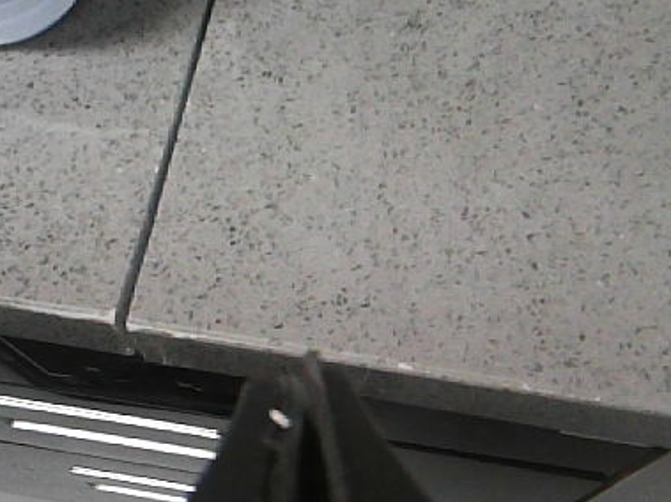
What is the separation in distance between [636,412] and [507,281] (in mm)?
57

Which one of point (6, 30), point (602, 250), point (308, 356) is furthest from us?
point (6, 30)

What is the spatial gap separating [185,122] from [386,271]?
9.8 centimetres

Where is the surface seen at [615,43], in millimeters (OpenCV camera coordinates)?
(110, -82, 348)

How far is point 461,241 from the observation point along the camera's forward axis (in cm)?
31.1

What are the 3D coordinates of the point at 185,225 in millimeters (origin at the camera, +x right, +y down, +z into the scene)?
(-54, -9, 313)

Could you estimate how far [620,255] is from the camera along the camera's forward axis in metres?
0.31

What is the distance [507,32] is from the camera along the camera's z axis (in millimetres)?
350

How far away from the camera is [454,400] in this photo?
304 mm

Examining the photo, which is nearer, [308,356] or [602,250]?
[308,356]

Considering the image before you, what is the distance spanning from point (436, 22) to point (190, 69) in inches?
3.99

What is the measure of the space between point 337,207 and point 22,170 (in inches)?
4.70

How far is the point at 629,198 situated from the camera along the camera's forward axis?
0.32 m

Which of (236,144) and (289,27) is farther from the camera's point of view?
(289,27)

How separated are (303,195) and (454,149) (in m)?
0.06

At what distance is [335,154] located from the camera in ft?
1.07

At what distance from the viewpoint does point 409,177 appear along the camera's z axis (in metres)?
0.32

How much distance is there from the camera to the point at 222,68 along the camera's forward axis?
342 mm

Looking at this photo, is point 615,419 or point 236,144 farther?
point 236,144

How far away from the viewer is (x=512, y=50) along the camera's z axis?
34.6 centimetres

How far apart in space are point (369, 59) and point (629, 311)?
0.444ft

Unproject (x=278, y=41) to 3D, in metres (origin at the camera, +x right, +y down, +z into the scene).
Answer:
(-0.023, -0.085, 0.348)

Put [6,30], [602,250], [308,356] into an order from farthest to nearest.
[6,30] > [602,250] > [308,356]
